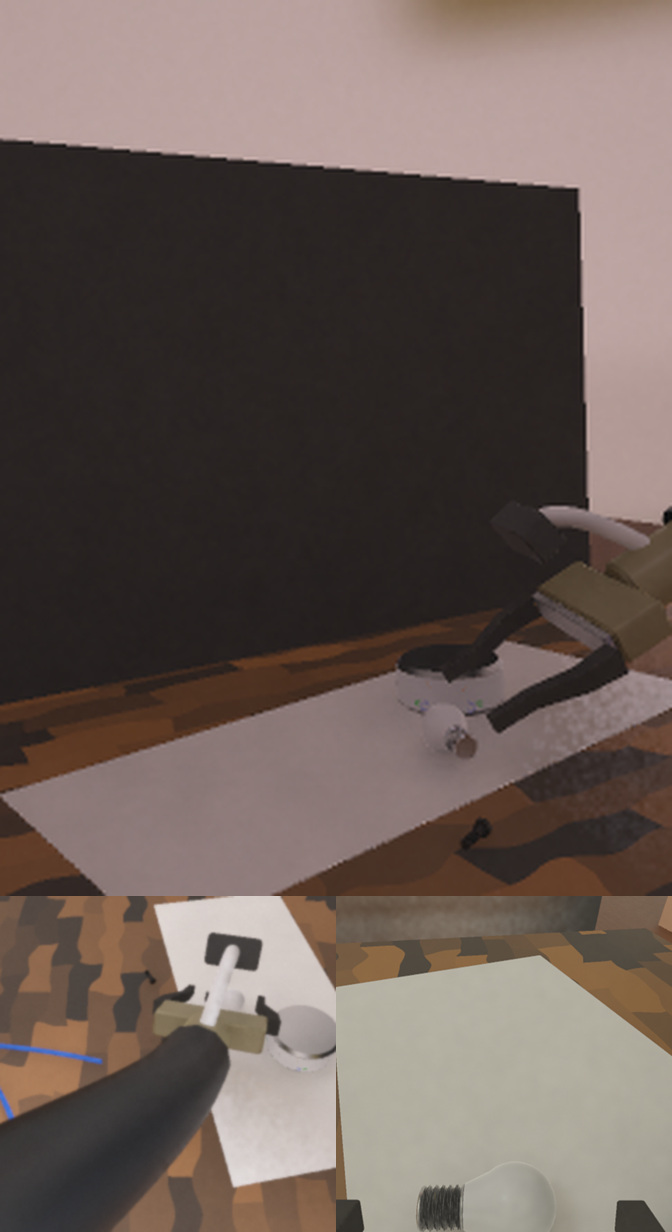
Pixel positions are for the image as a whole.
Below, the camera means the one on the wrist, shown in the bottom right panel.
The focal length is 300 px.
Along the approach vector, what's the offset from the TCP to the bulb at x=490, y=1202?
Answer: 1.2 cm
